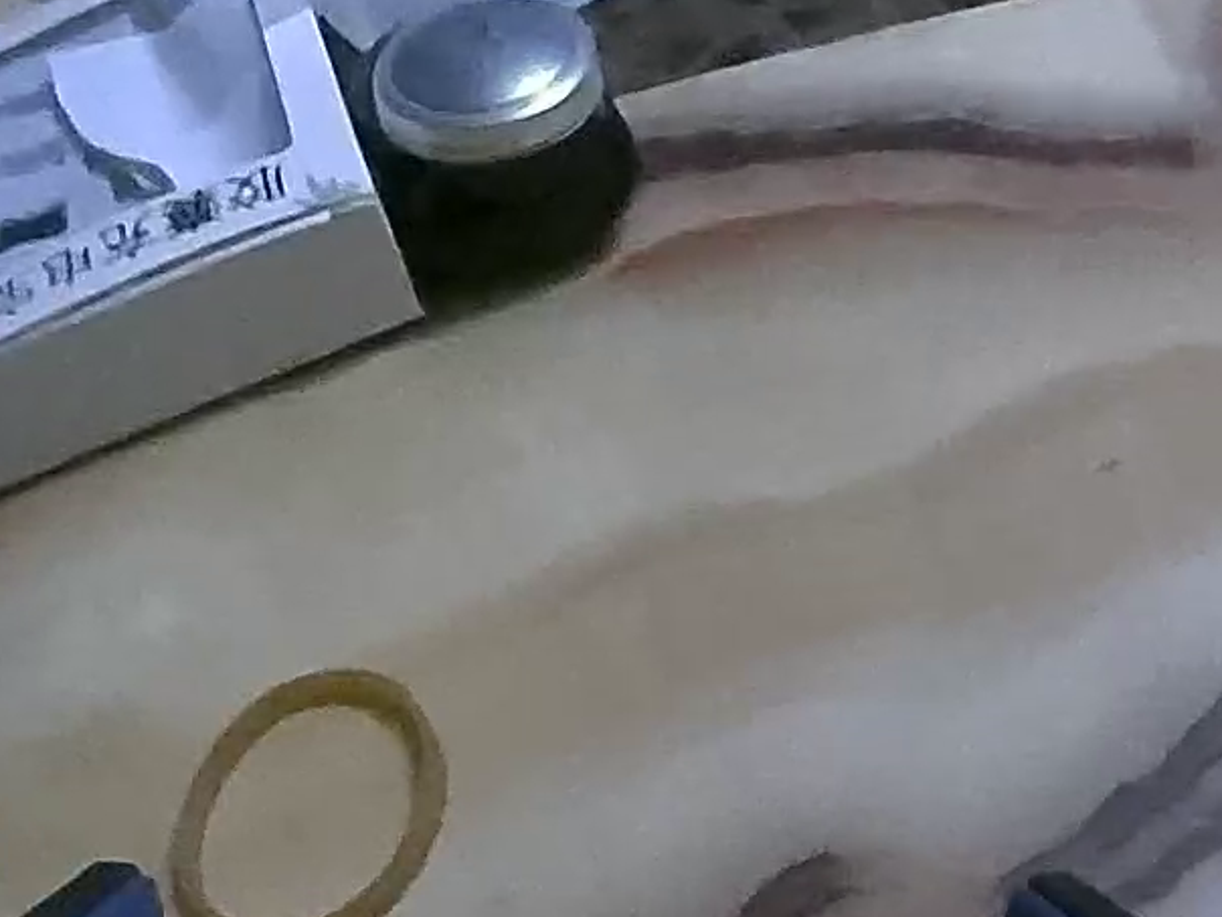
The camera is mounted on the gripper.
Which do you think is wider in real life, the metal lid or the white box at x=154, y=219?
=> the white box
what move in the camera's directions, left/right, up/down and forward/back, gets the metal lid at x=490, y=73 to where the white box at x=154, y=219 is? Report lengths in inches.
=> left 2.3 inches; down 0.9 inches; forward 0.0 inches
